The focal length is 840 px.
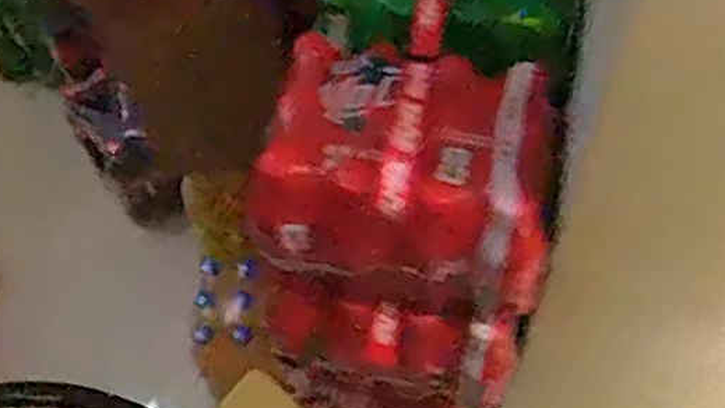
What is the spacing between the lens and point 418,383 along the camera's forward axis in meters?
0.857

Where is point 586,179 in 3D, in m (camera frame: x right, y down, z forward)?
(0.166, -0.018, 0.614)

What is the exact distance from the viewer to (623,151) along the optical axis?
0.579 m

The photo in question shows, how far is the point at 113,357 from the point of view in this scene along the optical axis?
6.029ft

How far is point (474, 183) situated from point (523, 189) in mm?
39

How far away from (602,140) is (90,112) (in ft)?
4.285

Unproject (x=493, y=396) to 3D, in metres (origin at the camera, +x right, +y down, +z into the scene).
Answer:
(0.135, 0.196, 0.856)

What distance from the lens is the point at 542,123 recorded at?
670 mm

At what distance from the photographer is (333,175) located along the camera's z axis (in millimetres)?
642

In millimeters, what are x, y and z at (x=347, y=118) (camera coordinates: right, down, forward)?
(-12, -69, 677)

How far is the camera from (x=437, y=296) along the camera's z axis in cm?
72.4

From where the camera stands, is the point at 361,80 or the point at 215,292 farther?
the point at 215,292

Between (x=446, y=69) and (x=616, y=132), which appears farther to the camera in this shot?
(x=446, y=69)

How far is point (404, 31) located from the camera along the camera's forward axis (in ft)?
2.453

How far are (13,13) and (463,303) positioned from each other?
4.561 ft

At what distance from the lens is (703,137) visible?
1.827ft

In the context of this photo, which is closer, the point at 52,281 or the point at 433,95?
the point at 433,95

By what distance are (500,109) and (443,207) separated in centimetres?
10.0

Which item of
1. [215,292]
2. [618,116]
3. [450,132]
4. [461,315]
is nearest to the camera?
[618,116]

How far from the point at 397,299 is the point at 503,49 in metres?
0.242

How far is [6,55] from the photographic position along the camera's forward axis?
1.877m

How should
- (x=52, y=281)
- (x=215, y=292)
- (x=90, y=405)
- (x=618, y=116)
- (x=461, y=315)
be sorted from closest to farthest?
(x=618, y=116) → (x=461, y=315) → (x=215, y=292) → (x=90, y=405) → (x=52, y=281)

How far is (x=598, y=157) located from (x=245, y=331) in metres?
0.924
